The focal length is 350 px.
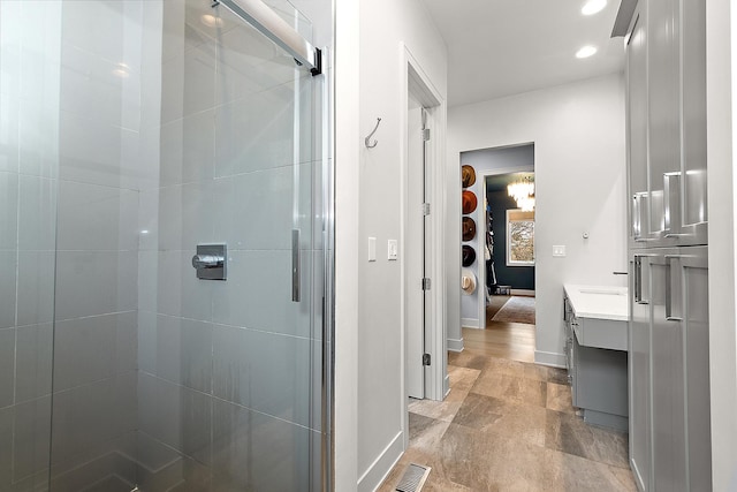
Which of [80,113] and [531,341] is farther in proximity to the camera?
[531,341]

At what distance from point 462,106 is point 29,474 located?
4.51 meters

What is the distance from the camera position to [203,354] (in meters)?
1.57

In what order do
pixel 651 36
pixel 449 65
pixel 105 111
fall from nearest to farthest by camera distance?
pixel 651 36 < pixel 105 111 < pixel 449 65

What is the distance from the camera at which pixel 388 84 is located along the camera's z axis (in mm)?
1918

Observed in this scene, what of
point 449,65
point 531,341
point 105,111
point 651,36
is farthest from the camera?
point 531,341

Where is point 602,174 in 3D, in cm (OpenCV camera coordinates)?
(229, -70, 342)

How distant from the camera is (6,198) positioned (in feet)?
3.91

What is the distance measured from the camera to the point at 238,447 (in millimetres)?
1467

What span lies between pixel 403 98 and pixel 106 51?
1.48 metres

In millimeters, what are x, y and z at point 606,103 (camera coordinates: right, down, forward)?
(2329, -1398, 3418)

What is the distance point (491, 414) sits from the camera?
97.9 inches

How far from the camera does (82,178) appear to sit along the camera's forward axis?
150 cm

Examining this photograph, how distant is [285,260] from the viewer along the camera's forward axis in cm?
137

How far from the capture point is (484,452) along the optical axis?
2020 mm

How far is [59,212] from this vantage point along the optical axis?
1.42 metres

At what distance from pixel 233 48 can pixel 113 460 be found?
192 cm

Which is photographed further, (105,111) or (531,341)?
(531,341)

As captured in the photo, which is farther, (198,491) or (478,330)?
(478,330)

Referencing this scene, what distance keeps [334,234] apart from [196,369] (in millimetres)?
924

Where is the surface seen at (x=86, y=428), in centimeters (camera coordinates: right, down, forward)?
(-125, 80, 154)

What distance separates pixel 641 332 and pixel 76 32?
2.68m

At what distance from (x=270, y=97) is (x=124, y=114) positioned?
0.81m
